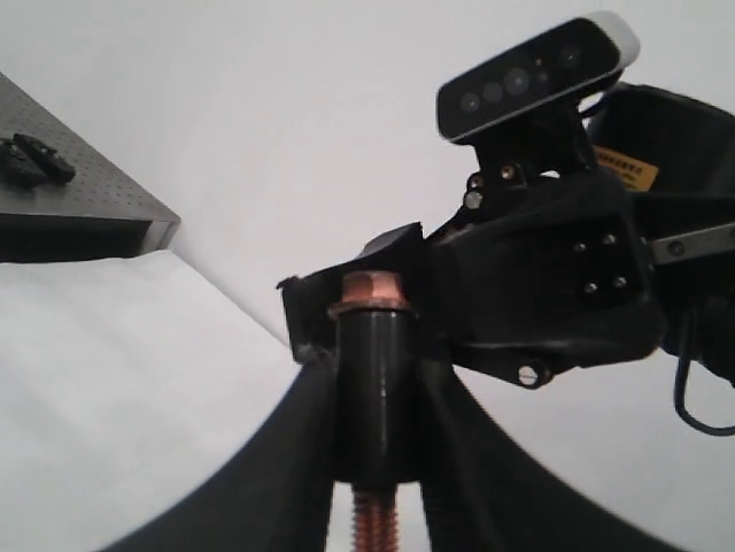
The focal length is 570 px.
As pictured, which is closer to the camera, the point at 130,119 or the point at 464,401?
the point at 464,401

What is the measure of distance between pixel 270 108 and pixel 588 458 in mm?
660

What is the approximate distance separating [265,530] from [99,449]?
52.5 cm

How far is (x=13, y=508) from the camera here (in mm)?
419

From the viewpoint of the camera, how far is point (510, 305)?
17.6 cm

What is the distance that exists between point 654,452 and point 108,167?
35.98 inches

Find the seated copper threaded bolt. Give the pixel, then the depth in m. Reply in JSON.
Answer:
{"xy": [368, 293], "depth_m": 0.118}

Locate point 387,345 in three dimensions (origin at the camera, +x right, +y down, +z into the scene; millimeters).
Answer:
(4, 19, 112)

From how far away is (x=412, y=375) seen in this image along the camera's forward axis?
0.11m

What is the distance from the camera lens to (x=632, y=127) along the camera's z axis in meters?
0.17

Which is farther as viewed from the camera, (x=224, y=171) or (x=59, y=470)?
(x=224, y=171)

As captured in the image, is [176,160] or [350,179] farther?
[176,160]

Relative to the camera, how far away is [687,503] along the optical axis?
690mm

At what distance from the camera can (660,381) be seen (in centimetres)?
69.4

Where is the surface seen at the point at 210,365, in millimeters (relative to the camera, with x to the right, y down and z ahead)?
(-200, 144, 723)

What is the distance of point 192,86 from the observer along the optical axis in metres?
0.92

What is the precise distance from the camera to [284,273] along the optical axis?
0.87 metres

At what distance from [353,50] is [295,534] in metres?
0.81
